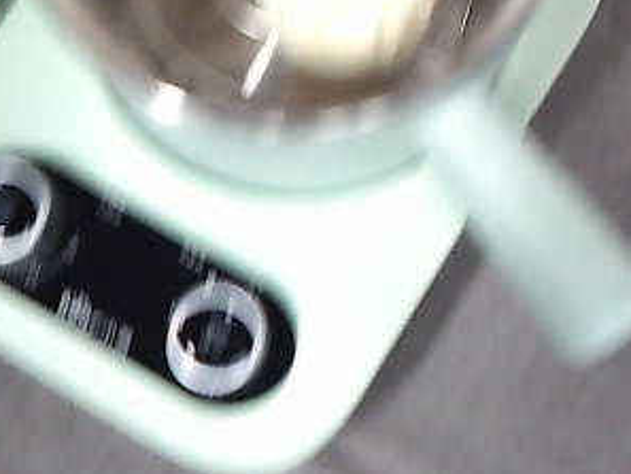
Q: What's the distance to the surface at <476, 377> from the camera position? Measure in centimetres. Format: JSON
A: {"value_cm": 37.8}
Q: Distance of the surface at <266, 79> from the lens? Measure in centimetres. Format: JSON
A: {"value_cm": 29.1}
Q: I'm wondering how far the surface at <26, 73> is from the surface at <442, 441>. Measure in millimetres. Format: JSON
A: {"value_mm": 209}
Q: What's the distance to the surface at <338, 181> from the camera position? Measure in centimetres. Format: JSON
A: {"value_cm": 31.6}
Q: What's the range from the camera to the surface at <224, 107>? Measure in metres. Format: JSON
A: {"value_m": 0.259}
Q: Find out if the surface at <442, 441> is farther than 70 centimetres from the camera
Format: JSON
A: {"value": false}
